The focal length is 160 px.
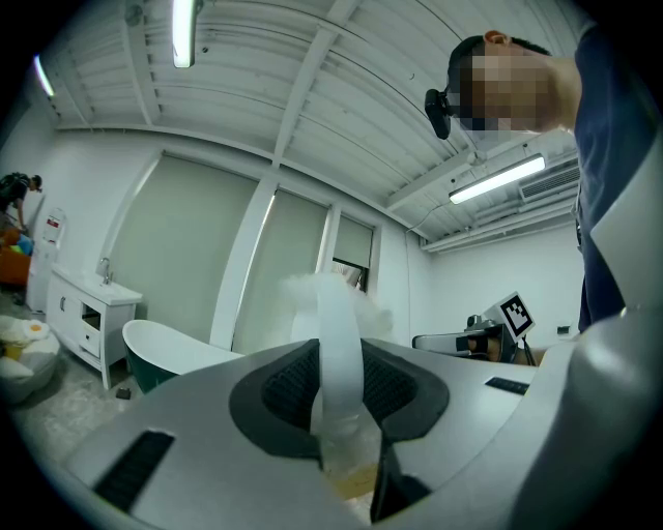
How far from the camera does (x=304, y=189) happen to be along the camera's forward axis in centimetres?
195.4

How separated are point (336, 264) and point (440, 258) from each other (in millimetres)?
2291

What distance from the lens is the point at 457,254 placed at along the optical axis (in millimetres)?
2601

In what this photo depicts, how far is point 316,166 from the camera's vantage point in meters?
1.796

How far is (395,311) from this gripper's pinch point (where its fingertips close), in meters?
2.482

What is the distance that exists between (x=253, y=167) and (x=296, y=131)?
66.7 cm

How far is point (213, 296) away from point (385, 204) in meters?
2.590

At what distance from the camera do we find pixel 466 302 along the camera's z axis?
7.308 feet

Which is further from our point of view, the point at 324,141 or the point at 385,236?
the point at 385,236

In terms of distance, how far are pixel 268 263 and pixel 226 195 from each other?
3.294 ft

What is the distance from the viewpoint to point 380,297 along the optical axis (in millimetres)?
2203

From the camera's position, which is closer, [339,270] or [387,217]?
[339,270]

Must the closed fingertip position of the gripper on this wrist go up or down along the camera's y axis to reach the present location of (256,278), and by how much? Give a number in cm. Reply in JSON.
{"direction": "down", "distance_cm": 10.9}

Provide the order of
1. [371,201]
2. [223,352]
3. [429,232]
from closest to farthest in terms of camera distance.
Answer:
[223,352], [371,201], [429,232]

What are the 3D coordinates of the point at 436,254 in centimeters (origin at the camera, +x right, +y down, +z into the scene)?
(220.3, -22.2, 299.0)

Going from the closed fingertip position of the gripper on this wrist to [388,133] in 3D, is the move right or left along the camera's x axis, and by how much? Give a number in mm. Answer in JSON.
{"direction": "right", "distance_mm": 572}

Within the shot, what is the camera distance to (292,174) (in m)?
1.844

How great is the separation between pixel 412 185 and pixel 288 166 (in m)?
1.684

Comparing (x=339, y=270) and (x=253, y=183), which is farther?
(x=339, y=270)

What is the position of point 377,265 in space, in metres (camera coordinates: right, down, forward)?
(0.669, 0.016, 2.326)

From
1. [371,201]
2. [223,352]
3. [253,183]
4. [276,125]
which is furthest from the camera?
[371,201]

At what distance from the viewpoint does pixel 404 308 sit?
240.4 cm

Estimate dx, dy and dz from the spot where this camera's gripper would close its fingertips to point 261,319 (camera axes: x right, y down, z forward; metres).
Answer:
(-0.803, 0.555, 1.475)

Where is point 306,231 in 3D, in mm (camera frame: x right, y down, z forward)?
(-363, -438, 2016)

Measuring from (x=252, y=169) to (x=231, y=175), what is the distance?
0.307m

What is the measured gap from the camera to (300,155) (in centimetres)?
171.2

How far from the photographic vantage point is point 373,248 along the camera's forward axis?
8.190 feet
